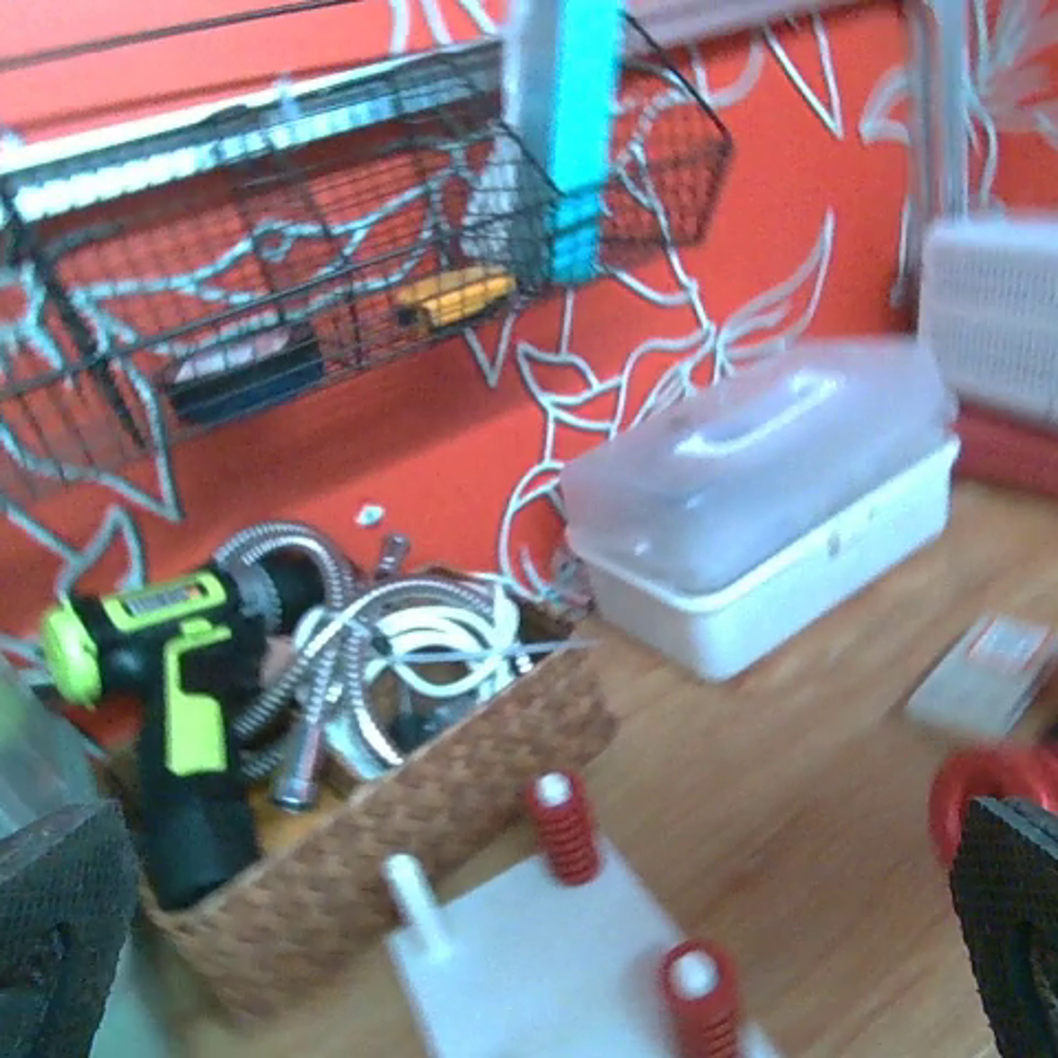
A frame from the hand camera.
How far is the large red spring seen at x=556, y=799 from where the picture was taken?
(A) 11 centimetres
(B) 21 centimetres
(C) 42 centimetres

(C)

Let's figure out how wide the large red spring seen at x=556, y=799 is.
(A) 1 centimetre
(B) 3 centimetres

(B)

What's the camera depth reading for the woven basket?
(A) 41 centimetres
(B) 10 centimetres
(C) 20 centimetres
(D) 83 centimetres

(A)

